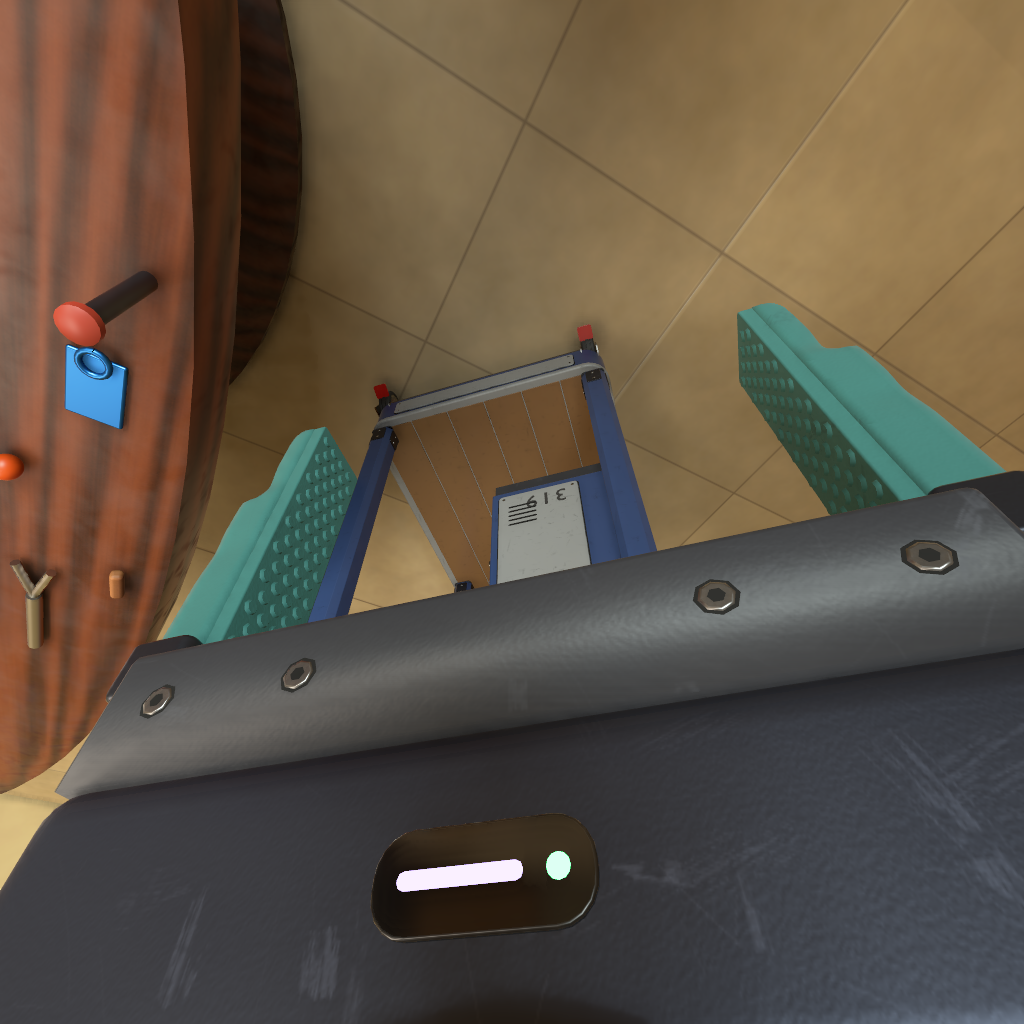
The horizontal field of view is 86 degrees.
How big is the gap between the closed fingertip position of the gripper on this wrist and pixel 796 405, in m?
0.068

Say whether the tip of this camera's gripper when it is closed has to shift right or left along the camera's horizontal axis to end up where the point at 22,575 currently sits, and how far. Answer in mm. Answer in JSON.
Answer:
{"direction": "left", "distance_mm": 565}

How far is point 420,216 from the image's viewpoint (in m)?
1.121

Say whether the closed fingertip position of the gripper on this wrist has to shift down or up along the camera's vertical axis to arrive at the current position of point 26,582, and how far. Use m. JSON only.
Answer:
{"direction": "down", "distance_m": 0.111}

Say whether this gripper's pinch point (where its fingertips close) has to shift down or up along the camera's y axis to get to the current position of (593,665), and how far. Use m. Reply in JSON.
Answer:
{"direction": "down", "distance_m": 0.045}

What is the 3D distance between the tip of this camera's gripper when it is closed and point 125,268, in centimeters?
43.9

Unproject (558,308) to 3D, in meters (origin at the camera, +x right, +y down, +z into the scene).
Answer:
(0.105, -0.461, 1.242)

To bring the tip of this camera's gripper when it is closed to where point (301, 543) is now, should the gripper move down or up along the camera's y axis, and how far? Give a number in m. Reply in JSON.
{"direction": "down", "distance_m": 0.037}

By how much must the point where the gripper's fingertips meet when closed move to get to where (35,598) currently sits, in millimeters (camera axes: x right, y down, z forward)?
(-571, 132, 502)

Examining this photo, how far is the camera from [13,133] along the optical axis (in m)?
0.368

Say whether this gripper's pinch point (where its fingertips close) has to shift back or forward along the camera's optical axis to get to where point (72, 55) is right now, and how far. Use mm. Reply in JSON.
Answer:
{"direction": "forward", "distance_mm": 193}

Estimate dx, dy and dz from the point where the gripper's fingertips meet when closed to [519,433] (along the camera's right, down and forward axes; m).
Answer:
(0.013, -0.152, 1.117)

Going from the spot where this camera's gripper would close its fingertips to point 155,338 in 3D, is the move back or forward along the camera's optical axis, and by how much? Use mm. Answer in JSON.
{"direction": "forward", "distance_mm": 316}

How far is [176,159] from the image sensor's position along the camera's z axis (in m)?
0.389

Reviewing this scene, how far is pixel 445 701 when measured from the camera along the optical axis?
59mm

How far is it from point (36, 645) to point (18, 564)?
0.508 ft

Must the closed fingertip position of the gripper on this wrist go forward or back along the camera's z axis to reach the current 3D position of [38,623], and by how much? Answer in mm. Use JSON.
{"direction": "forward", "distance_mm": 532}

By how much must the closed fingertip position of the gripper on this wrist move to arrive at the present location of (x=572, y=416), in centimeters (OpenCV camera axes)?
(13.3, -18.6, 108.9)
